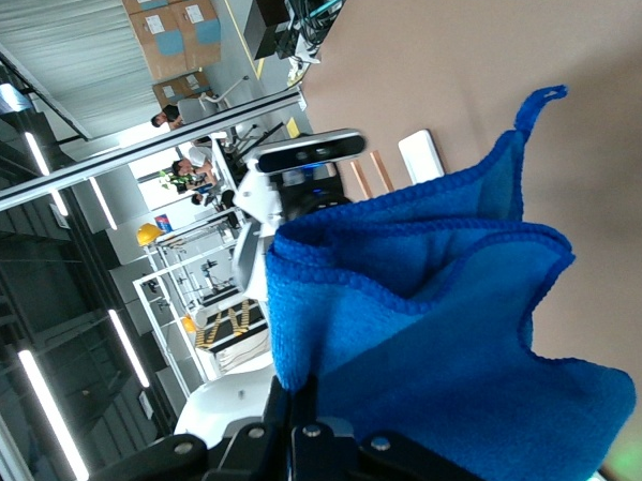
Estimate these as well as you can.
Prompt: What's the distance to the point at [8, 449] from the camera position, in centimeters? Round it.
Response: 104 cm.

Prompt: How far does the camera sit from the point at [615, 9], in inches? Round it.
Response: 16 in.

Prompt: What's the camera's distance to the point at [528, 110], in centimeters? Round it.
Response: 20 cm.

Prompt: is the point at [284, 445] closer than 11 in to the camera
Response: Yes.

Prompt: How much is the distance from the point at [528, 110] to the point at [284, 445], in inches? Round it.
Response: 7 in.

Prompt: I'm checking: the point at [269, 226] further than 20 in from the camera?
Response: No.

